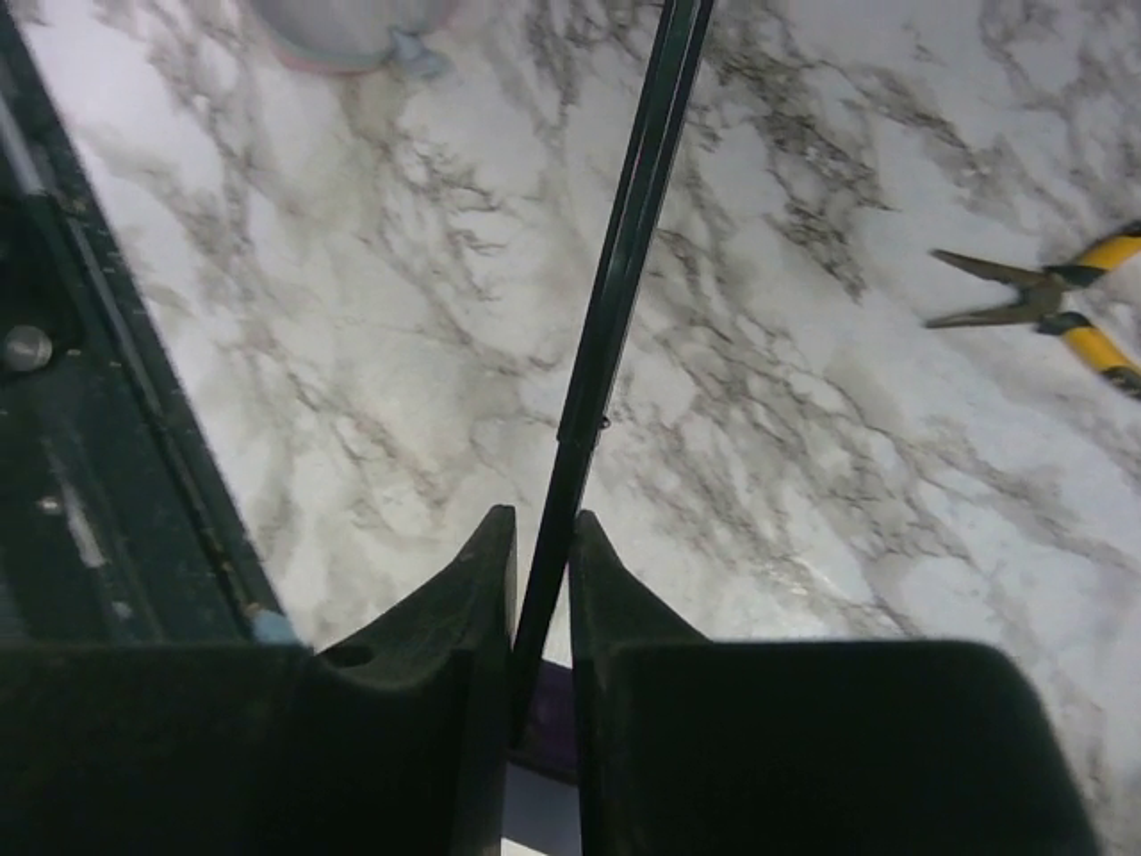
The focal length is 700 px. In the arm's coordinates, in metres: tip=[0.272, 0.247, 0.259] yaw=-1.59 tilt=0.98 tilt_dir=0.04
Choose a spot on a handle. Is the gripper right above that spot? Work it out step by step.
Handle: pixel (1095, 348)
Going straight down, the gripper lands at: (546, 524)
Error right in the image ≈ 0.260 m
Error up in the image ≈ 0.082 m
Image right, in the arm's axes = (cos(yaw), sin(yaw)) = (cos(-1.59), sin(-1.59)) = (-0.019, -1.000)
Image up, in the arm's axes = (-sin(yaw), cos(yaw)) = (1.000, -0.019)
Move = error right × image right + error up × image up = 0.260 × (-0.019, -1.000) + 0.082 × (1.000, -0.019) = (0.077, -0.262) m
Goal = tip + move = (0.272, 0.247) + (0.077, -0.262) = (0.349, -0.015) m
Length of the move = √(0.077² + (-0.262)²) = 0.273 m
Lined up (within 0.02 m)? 0.273 ≥ 0.02, so no
